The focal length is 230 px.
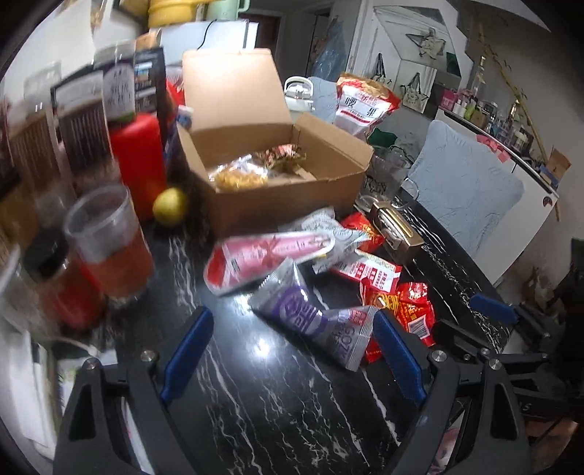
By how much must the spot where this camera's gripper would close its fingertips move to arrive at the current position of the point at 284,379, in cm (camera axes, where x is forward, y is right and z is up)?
(5.7, -0.7, -9.0)

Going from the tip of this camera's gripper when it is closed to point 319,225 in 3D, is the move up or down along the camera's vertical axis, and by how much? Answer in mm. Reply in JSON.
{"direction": "up", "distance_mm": 61}

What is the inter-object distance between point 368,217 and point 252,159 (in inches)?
9.91

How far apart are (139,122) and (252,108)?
262mm

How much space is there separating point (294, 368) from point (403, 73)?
2773mm

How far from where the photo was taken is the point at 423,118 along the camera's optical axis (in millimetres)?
1698

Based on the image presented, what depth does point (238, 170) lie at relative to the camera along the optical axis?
0.36 meters

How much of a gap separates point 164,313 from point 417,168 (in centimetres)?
89.4

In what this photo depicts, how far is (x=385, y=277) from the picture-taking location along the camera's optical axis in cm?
27.9

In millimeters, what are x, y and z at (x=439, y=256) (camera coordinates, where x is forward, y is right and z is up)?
(349, 274, -17)

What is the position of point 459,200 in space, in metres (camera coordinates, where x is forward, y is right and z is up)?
(0.612, 0.589, 0.166)

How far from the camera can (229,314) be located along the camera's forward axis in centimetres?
22.7

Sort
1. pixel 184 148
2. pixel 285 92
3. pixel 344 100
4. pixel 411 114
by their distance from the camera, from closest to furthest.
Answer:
pixel 184 148 → pixel 344 100 → pixel 285 92 → pixel 411 114

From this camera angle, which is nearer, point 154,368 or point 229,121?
point 154,368

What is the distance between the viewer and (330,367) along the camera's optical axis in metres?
0.20

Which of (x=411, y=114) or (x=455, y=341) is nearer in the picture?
(x=455, y=341)

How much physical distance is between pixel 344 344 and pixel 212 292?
0.503 feet

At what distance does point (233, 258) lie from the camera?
0.823ft

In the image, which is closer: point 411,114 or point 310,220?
point 310,220

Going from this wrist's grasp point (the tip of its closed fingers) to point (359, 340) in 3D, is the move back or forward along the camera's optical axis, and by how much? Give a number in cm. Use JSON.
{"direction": "forward", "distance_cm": 6.3}

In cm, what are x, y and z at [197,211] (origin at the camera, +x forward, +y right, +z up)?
(33.4, -15.1, 5.7)

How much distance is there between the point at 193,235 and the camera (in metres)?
0.30

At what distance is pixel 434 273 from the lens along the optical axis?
12.49 inches

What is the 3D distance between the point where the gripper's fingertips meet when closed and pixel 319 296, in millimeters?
136

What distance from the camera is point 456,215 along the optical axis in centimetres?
62.3

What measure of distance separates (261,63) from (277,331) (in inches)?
22.73

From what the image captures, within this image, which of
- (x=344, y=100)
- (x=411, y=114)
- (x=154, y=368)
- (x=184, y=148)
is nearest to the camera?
(x=154, y=368)
